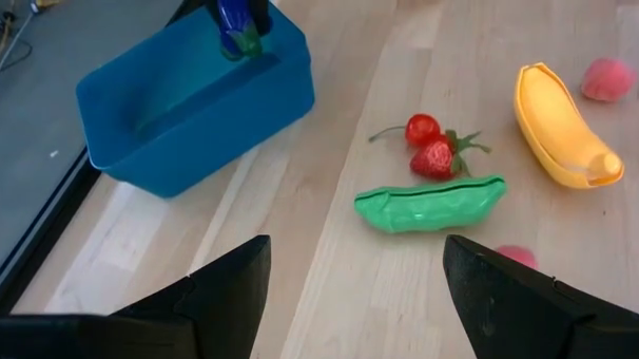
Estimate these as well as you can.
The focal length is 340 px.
- Dragging the mouse pointer from the banana to the green pea pod in this image, which way would it move, right or left?
- left
- Suppose the picture is rotated 360 degrees. Which side of the gripper would the banana then be on, left or right?
- right
- If a spotlight sweeping sideways lit the green pea pod first and then the small pink-red toy fruit at 610,78, which way was it moving, left or right?
- right
